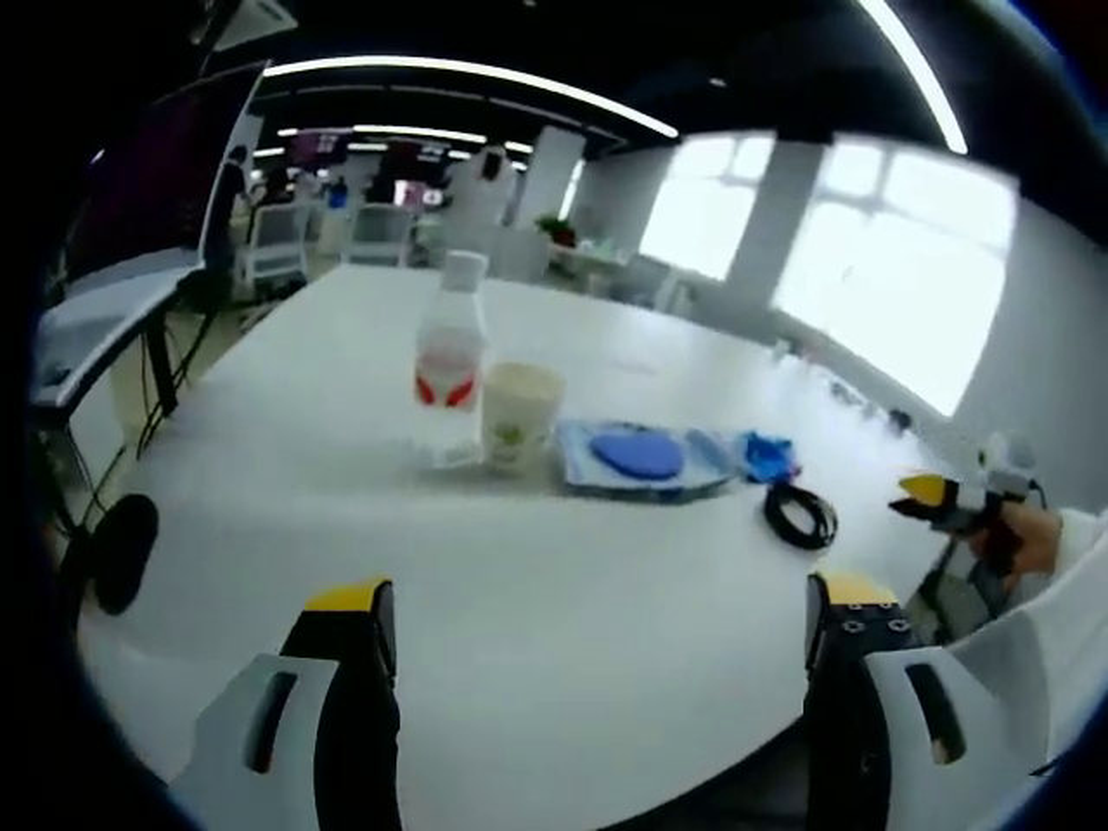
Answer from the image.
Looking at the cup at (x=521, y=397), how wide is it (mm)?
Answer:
Around 59 millimetres.
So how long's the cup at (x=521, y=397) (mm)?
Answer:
Around 101 millimetres.
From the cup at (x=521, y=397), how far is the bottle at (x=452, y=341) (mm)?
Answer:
Around 68 millimetres.
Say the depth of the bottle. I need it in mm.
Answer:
Around 243 millimetres.
